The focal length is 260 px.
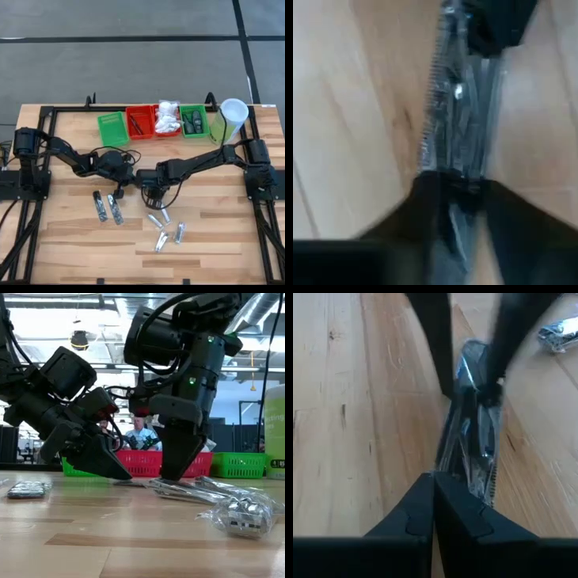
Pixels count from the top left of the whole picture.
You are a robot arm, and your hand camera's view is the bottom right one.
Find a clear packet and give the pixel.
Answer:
(469, 432)

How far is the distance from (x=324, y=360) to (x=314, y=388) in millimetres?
17

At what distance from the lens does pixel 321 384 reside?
0.109 meters

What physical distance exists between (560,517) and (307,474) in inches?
3.47

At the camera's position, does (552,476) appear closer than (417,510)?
No

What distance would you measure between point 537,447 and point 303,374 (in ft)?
0.344

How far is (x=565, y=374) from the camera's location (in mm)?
126

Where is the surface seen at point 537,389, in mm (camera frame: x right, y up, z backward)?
(45, 21, -120)

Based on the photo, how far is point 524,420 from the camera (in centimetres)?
11.0

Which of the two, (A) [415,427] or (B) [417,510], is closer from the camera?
(B) [417,510]

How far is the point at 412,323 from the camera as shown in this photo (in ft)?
0.448

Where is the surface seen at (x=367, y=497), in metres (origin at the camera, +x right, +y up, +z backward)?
(-0.023, -0.021, -0.086)

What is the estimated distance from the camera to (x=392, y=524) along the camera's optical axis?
6.2 centimetres

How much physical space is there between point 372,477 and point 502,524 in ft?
0.154

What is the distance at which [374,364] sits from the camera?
11.8 cm

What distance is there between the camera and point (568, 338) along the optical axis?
140mm

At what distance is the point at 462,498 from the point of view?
7.9cm

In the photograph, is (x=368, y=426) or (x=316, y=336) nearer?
(x=368, y=426)
